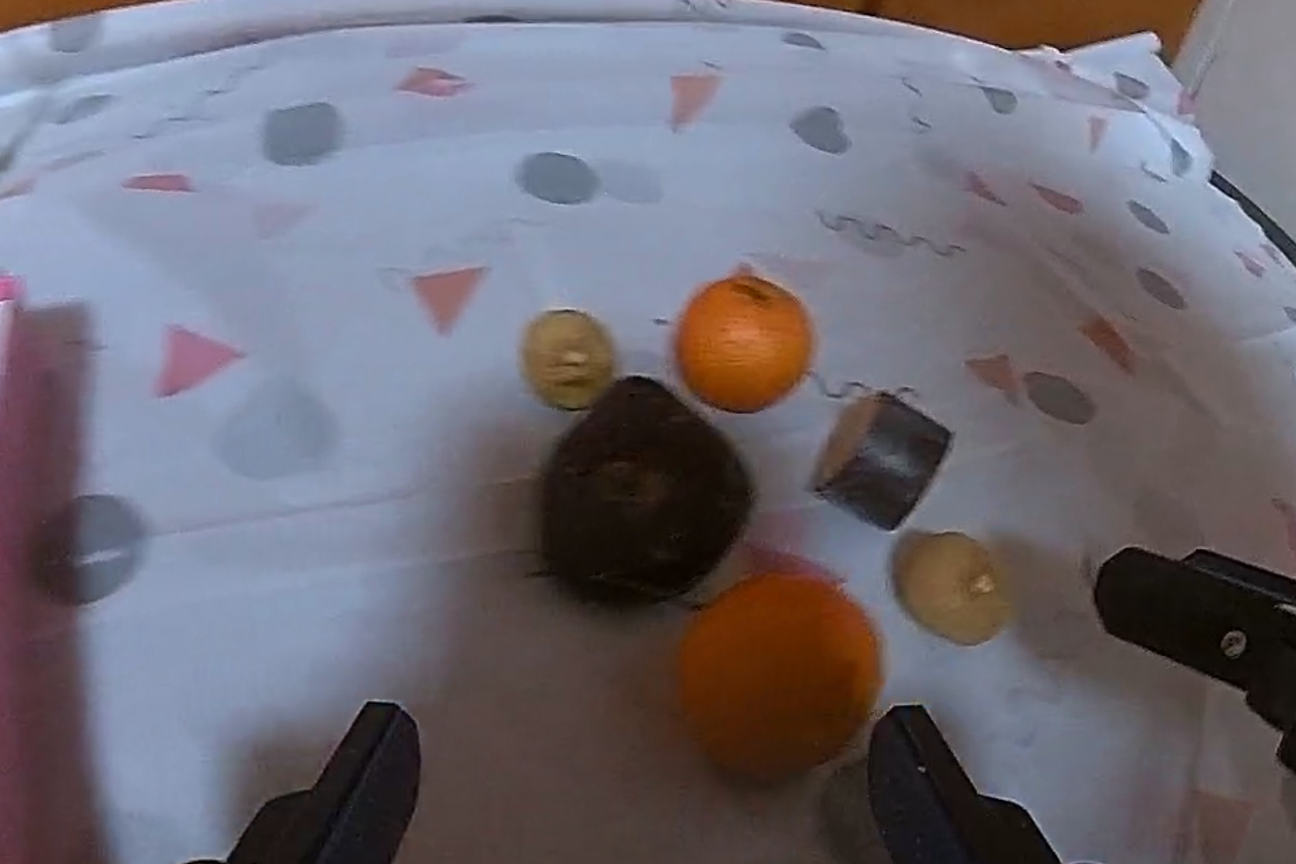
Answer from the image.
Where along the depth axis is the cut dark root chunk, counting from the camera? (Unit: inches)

About 7.9 in.

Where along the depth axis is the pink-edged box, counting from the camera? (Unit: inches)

About 5.8 in.

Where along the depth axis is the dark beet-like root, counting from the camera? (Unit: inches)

About 7.1 in.

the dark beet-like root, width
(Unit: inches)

About 1.8 in, judging by the image.

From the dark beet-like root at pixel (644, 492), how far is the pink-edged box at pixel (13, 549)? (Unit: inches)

Roughly 5.6 in in a straight line.

